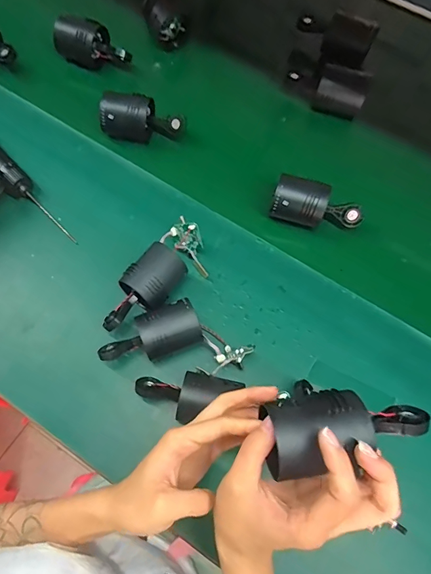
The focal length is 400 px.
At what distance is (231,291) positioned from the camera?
0.508 meters

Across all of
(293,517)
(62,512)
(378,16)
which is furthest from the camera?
(378,16)

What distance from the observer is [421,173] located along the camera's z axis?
0.998 metres

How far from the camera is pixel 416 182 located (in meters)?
1.012

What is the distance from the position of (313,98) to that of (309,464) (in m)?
0.542

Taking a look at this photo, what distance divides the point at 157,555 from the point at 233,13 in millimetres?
1105

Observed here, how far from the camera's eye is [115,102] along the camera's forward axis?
21.83 inches

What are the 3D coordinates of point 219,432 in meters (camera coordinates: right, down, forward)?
(0.003, 0.109, 0.289)

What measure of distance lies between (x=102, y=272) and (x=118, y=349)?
0.119m

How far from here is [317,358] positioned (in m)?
0.475

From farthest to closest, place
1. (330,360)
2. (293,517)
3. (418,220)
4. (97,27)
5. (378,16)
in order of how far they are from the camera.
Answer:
1. (418,220)
2. (378,16)
3. (97,27)
4. (330,360)
5. (293,517)

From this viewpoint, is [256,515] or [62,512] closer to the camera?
[256,515]

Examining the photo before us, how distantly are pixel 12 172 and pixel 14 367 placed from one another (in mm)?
258

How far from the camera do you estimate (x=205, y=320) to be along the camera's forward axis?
1.593ft

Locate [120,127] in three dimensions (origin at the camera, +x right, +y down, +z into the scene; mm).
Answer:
(-134, -221, 574)

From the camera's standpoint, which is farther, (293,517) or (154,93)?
(154,93)

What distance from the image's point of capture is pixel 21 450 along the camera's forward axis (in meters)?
1.112

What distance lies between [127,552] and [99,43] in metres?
0.704

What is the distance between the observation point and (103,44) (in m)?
0.645

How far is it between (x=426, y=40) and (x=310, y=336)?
69.0cm

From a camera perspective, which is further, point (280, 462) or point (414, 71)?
point (414, 71)

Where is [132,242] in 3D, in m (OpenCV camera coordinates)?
(-0.109, -0.057, 0.527)

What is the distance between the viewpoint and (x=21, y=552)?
259 mm
